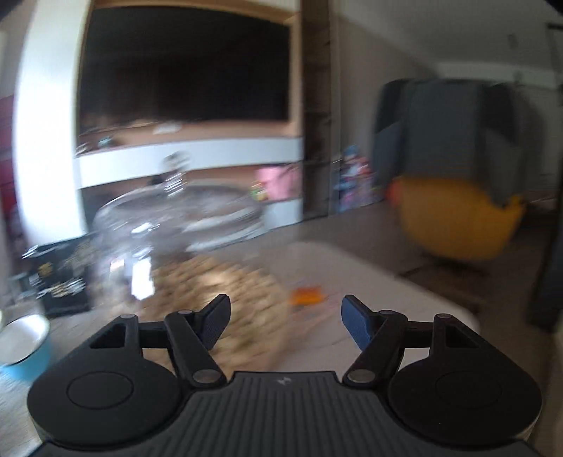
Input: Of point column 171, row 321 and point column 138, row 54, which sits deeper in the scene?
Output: Point column 138, row 54.
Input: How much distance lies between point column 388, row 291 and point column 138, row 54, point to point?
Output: 198 centimetres.
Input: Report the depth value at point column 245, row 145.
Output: 188 centimetres.
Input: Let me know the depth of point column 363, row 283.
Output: 58 centimetres.
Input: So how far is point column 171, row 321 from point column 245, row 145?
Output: 195 centimetres.
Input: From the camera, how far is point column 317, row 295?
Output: 53 centimetres.
